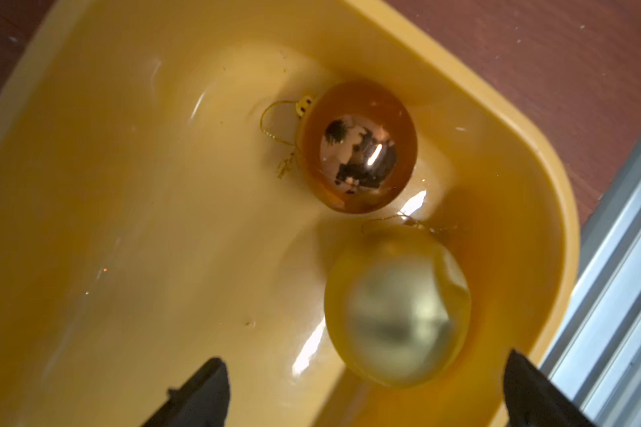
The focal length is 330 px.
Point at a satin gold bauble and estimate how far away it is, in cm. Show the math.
Position in the image: (396, 286)
Endpoints: (328, 331), (465, 282)
Span in pixels = √((465 - 328)² + (331 - 282)²) = 145 px
Physical span ≈ 5.5 cm
Distance = focal length × physical span / span in pixels = 330 × 5.5 / 145 = 12.5 cm
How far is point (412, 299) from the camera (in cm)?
11.7
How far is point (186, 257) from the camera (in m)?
0.149
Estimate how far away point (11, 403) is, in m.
0.136
